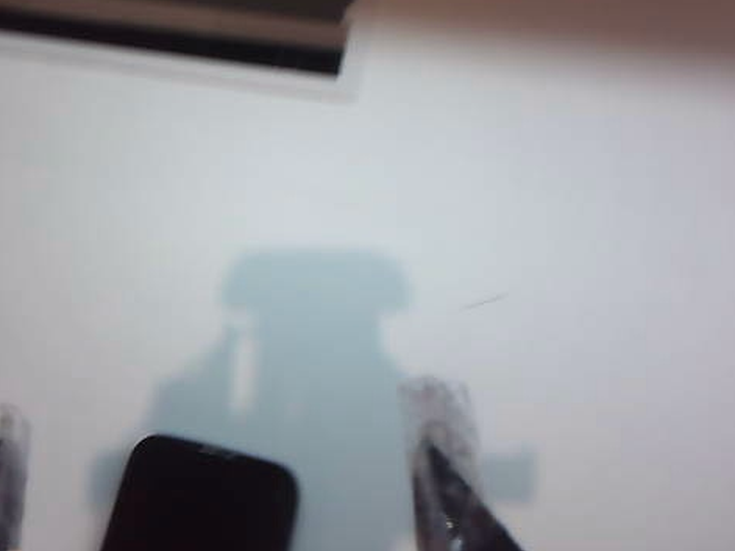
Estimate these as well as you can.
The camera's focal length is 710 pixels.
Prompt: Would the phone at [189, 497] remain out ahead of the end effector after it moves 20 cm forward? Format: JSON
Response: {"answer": false}

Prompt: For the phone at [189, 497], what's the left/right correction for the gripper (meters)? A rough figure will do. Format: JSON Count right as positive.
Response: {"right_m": -0.03}

